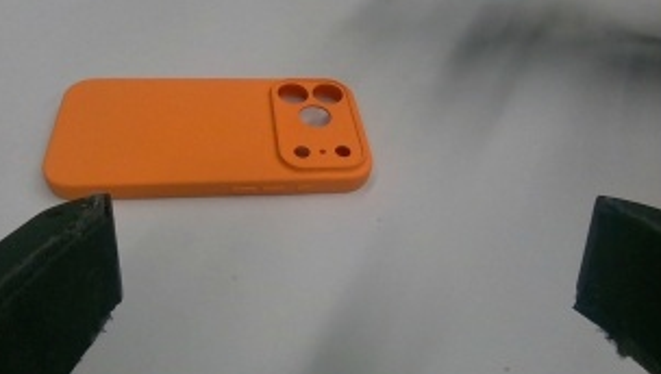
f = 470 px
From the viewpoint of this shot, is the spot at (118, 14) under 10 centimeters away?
nope
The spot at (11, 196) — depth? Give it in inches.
8 inches
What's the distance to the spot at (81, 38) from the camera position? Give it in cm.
28 centimeters
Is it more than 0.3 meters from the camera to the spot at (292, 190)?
nope
